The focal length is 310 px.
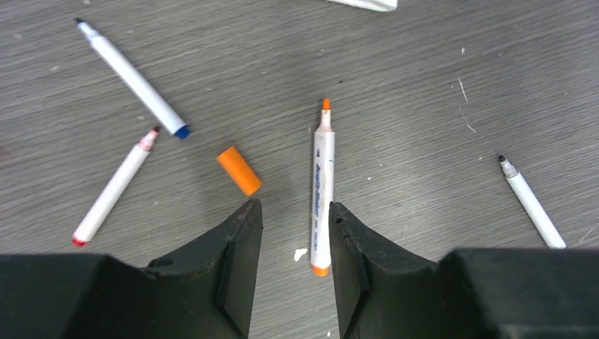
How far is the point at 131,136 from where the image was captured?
18.3cm

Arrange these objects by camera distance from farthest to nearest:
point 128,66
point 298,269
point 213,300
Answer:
1. point 298,269
2. point 128,66
3. point 213,300

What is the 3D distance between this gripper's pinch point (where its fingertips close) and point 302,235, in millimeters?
58

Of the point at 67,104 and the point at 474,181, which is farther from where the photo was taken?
the point at 474,181

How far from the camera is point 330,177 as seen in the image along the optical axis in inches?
7.50

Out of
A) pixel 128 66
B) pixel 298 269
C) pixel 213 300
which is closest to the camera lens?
pixel 213 300

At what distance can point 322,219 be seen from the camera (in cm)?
19.3

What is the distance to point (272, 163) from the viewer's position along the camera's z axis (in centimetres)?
19.4

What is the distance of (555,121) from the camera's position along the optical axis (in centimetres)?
20.9

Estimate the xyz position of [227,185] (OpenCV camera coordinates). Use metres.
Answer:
(-0.045, 0.009, 0.192)

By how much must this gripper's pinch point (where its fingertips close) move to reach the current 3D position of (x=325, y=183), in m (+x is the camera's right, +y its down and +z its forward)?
(0.018, -0.010, 0.041)

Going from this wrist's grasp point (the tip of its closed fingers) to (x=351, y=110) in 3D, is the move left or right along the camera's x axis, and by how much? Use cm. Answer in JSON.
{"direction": "right", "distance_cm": 3.6}

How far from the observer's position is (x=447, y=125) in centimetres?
20.2

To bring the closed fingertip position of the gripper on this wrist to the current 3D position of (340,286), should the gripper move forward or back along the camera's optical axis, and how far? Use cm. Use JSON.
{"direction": "back", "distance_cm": 4.5}

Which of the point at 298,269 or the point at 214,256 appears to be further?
the point at 298,269

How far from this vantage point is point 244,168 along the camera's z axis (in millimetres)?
186

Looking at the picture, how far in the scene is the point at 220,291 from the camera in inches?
2.82

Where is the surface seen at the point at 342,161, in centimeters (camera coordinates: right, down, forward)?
(2.8, -0.7, 19.8)

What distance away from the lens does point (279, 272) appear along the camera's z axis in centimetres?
20.3

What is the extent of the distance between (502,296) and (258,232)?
11.1 centimetres

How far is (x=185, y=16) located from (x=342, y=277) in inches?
6.64

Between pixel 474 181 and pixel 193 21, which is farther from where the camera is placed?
pixel 474 181

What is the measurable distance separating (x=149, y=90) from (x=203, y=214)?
0.264 feet

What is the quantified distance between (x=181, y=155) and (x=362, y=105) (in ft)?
0.385

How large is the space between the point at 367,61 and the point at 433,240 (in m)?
0.129

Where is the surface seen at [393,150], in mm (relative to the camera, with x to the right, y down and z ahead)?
(62, -14, 200)

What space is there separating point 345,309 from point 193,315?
0.174ft
